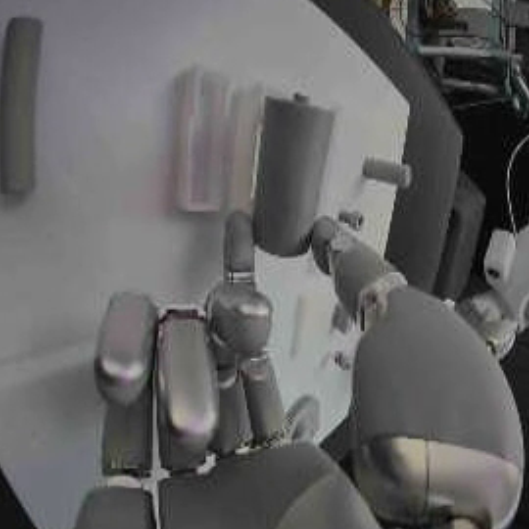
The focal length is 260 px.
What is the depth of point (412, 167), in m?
0.340
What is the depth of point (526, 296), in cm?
23.6
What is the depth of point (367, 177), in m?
0.230
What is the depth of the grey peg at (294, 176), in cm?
11.8
